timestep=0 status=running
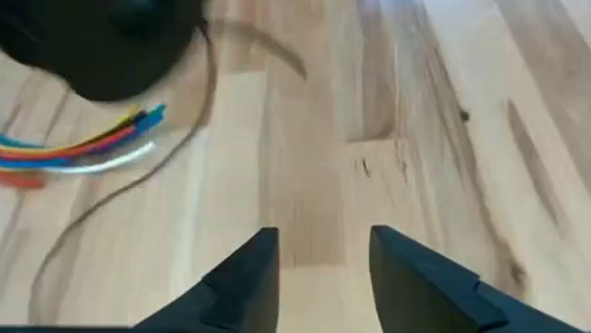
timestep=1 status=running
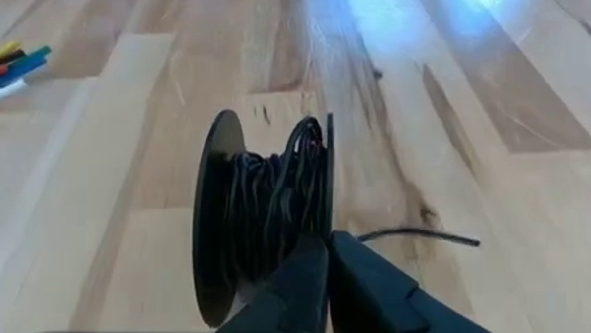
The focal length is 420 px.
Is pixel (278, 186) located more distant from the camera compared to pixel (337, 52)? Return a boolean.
false
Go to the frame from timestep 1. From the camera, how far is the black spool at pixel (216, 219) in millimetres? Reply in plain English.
123 mm.
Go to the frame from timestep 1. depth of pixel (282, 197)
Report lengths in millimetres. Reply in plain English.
Pixel (282, 197) sits about 122 mm away.
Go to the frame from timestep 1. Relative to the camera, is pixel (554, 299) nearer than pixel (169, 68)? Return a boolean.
true
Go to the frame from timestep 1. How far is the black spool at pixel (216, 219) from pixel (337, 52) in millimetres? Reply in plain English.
About 180 mm.
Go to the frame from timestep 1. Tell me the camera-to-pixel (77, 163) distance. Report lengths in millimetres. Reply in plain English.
Roughly 202 mm.
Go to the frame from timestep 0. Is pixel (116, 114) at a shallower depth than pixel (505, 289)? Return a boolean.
false
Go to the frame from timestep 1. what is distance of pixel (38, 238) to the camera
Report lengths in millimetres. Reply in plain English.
I'd say 170 mm.
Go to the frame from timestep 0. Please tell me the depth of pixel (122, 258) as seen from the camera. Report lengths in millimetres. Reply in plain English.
About 243 mm.
